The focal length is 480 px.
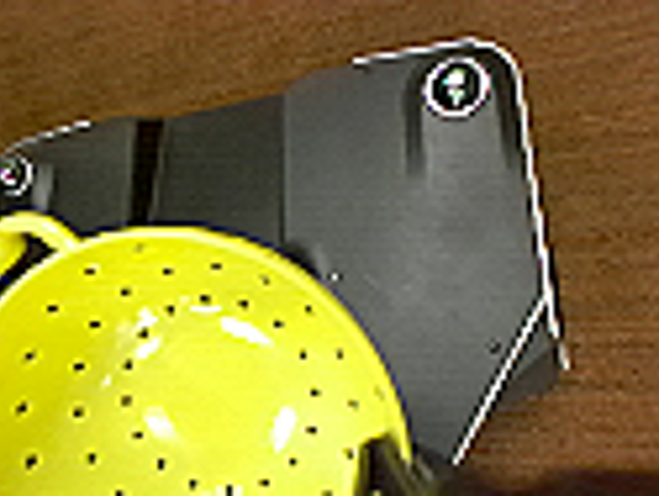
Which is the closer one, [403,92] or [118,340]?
[118,340]

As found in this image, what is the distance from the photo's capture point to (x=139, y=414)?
0.506 ft

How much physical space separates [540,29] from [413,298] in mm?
393

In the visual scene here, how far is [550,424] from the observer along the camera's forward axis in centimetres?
58.3

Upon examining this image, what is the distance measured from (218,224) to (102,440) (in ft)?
1.309

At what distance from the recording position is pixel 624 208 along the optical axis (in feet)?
1.863

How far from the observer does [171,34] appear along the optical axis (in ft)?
2.730

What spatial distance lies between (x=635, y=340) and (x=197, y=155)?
56.2cm

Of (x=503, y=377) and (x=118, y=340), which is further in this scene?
(x=503, y=377)

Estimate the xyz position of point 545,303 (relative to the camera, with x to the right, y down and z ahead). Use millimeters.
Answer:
(173, 45, 385)

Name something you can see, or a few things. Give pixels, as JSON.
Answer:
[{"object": "perforated yellow bowl", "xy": [160, 361]}]

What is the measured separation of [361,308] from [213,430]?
0.283 meters

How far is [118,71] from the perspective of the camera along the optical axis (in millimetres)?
861

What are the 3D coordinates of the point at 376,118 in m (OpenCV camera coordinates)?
(0.046, -0.125, 0.462)

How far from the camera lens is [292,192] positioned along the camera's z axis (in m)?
0.474

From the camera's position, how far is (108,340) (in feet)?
0.498

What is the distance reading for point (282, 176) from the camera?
52.0 cm

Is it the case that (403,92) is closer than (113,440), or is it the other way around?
(113,440)
